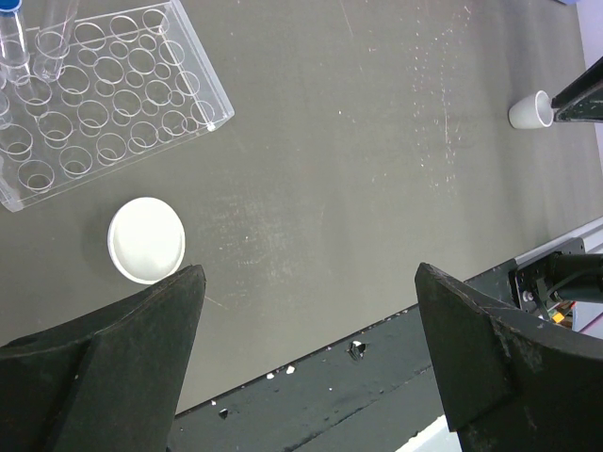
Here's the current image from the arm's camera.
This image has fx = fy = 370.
The white round cup @ (145, 239), when compared with the small white cup @ (532, 112) in the photo, sits on the left.
the depth move for the small white cup @ (532, 112) to reach the white round cup @ (145, 239), relative to the camera, is closer
For the small white cup @ (532, 112) versus the white round cup @ (145, 239) in the camera frame, the vertical direction is up.
